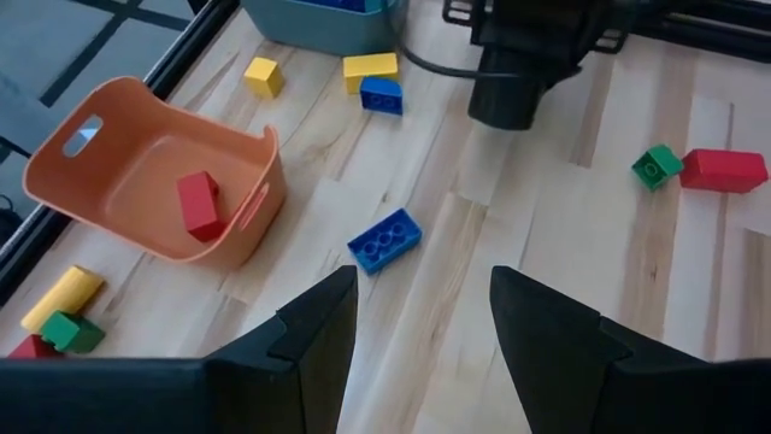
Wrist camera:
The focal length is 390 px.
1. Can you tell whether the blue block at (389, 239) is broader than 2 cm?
Yes
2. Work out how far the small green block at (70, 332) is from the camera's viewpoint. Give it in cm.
33.0
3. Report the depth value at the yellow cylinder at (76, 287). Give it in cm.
35.3
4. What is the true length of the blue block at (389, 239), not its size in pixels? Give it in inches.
2.6
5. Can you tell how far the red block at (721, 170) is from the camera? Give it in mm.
370
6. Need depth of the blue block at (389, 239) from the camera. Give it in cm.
36.8
